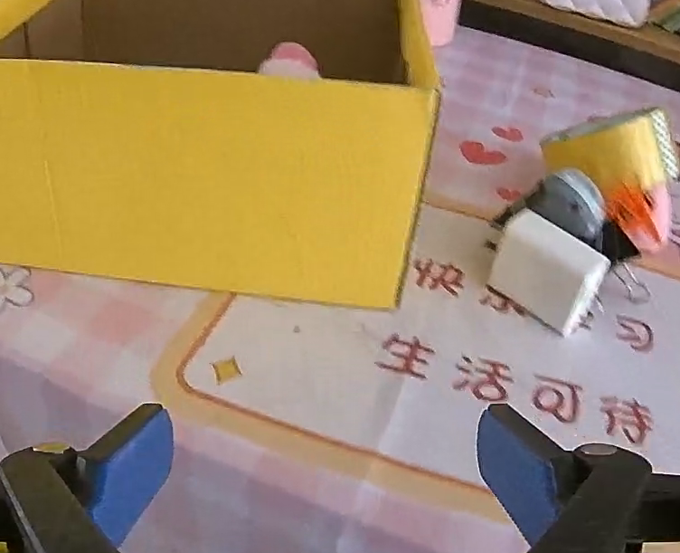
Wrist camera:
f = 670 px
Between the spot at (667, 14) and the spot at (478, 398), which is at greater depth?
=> The more distant is the spot at (667, 14).
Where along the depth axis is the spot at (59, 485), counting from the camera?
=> 3.3 inches.
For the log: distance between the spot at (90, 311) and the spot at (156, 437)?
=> ~8.2 inches
